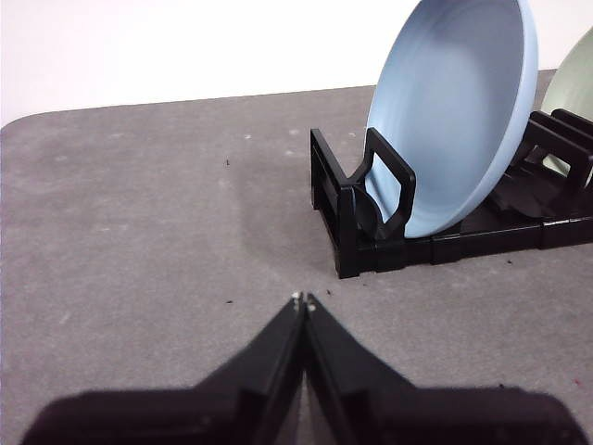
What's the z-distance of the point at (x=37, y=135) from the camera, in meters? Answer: 0.604 meters
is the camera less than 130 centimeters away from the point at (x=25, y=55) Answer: Yes
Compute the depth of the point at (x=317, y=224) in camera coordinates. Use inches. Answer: 15.1 inches
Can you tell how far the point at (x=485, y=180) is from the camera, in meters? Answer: 0.253 meters
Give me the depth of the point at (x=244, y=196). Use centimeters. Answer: 43.5 centimeters
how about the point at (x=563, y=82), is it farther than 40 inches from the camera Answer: No
